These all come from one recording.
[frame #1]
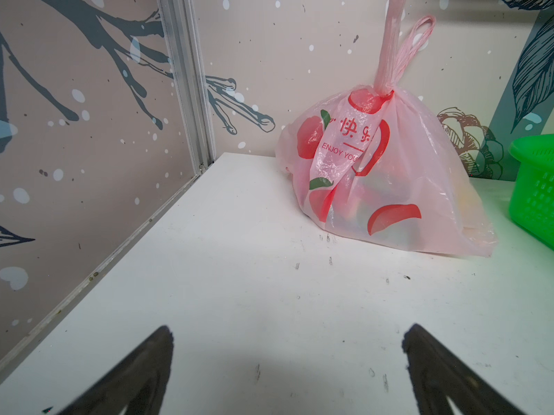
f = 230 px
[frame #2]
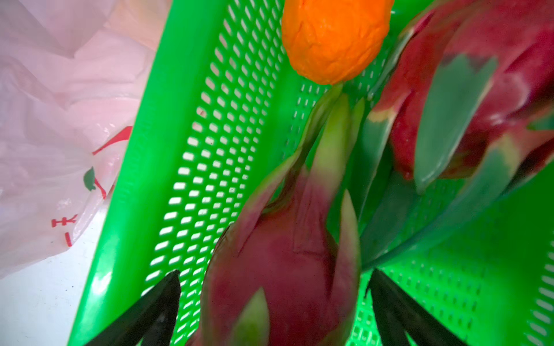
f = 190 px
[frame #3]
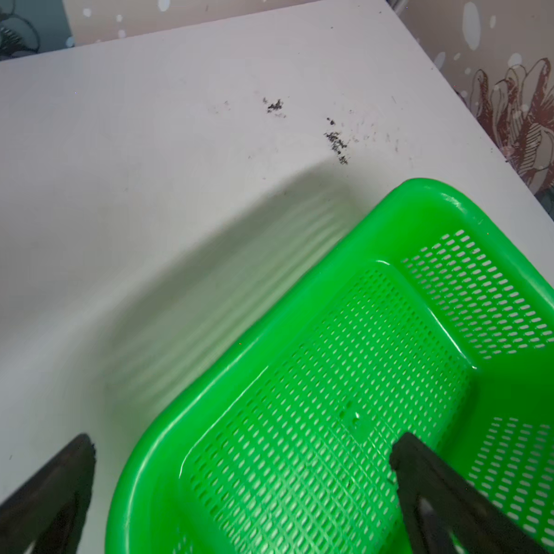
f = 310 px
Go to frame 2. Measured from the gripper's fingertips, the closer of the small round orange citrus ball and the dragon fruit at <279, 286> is the dragon fruit.
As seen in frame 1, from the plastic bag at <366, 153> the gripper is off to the left.
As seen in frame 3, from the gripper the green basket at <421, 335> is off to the right.
